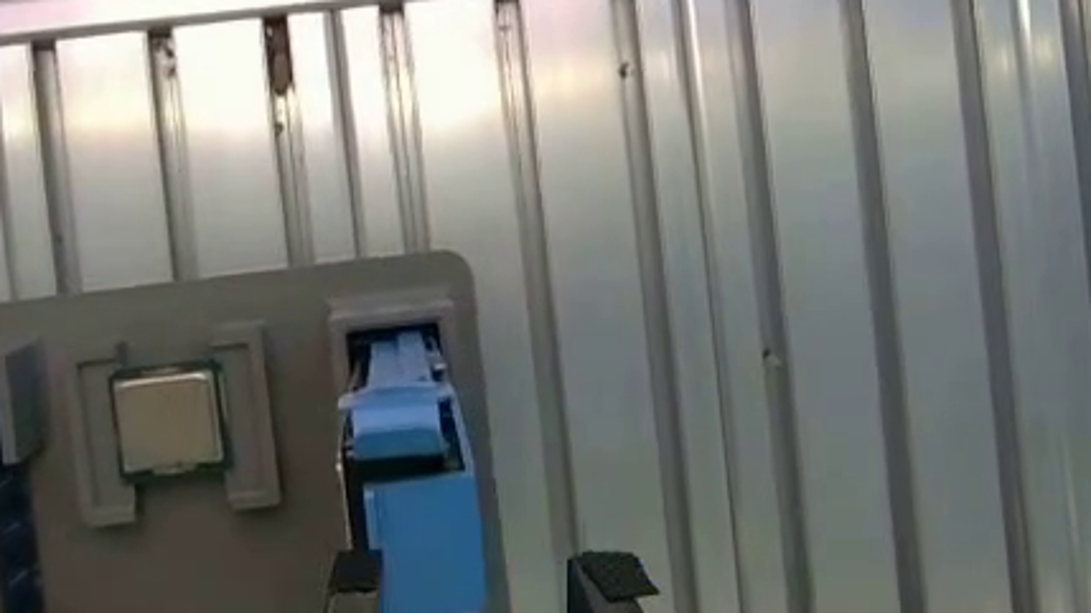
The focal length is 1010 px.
Query: How about the small silver chip at (169, 410), does it exceed 2 centimeters across?
1: No 2: Yes
Result: 2
Query: Could you estimate how far the small silver chip at (169, 410) is from the camera?
1: 16 centimeters 2: 68 centimeters 3: 142 centimeters 4: 32 centimeters
Result: 4
